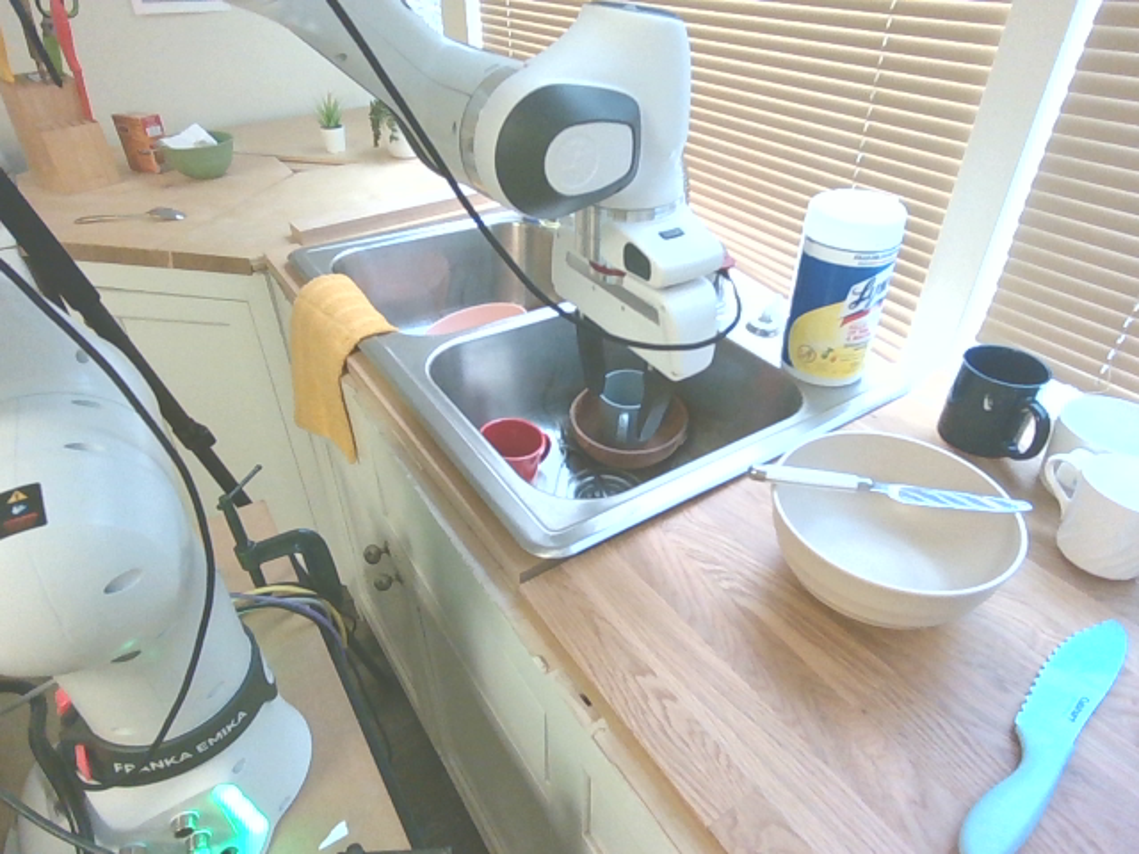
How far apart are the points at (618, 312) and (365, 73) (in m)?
0.260
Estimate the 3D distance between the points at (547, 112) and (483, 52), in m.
0.114
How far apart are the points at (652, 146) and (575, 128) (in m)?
0.082
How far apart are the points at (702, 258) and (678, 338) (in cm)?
6.1
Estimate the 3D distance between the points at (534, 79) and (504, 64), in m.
0.045
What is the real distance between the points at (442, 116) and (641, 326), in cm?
21.8
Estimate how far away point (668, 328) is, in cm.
53.9
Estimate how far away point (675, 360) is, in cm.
54.7
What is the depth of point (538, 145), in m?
0.434
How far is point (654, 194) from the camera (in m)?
0.520
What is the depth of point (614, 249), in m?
0.538
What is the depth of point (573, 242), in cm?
62.5
